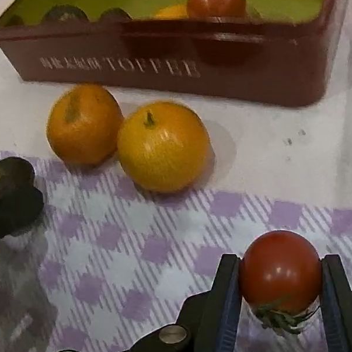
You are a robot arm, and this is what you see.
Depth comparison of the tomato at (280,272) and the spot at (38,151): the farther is the spot at (38,151).
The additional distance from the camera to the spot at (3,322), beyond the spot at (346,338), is 96 millimeters.
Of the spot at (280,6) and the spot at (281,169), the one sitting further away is the spot at (280,6).
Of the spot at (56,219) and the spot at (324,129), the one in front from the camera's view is the spot at (324,129).
